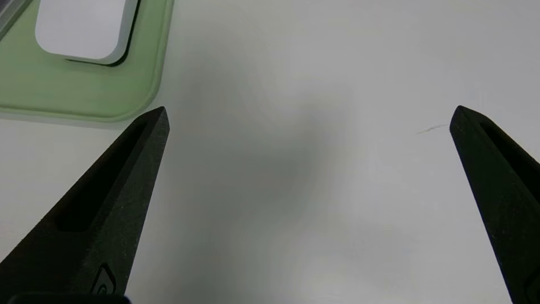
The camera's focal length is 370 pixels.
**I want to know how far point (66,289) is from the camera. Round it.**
It's about 6 centimetres away.

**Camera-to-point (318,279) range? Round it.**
25 centimetres from the camera.

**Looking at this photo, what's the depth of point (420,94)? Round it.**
Roughly 26 centimetres.

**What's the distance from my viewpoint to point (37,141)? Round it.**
Close to 27 centimetres.

